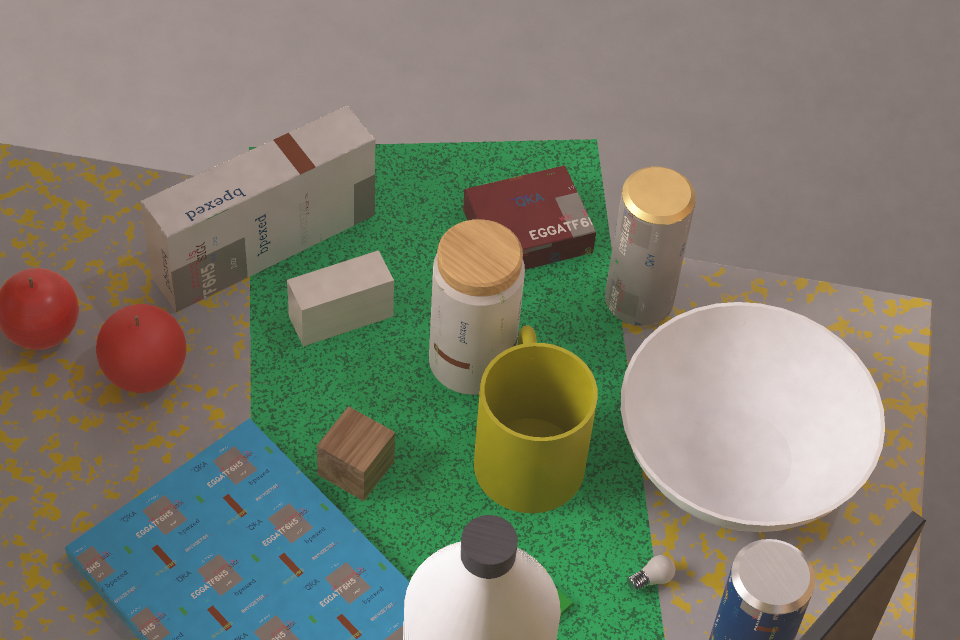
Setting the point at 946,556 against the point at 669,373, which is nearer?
the point at 669,373

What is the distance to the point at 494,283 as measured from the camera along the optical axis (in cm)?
138.2

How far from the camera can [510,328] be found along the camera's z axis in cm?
143.6

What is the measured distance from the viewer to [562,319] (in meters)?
1.536

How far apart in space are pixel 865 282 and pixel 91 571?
136.7cm

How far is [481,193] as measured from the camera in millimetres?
1568

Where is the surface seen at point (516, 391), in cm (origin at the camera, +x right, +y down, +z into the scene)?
(2.6, 5.1, 144.6)

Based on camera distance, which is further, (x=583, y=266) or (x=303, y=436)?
(x=583, y=266)

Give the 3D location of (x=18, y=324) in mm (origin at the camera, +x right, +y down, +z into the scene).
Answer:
(-334, 3, 1459)

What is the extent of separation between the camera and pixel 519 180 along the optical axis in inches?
62.10

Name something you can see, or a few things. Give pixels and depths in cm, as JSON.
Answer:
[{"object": "bowl", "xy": [752, 416], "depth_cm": 148.9}, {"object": "can", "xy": [649, 245], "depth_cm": 144.9}]

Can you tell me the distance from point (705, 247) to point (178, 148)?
68.2 cm

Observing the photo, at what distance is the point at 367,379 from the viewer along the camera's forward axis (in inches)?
58.91

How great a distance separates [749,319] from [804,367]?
0.054 meters

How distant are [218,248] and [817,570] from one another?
1.623ft

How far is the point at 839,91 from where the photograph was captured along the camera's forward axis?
2.685 metres

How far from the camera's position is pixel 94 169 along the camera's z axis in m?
1.600

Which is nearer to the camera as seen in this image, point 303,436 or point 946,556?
point 303,436
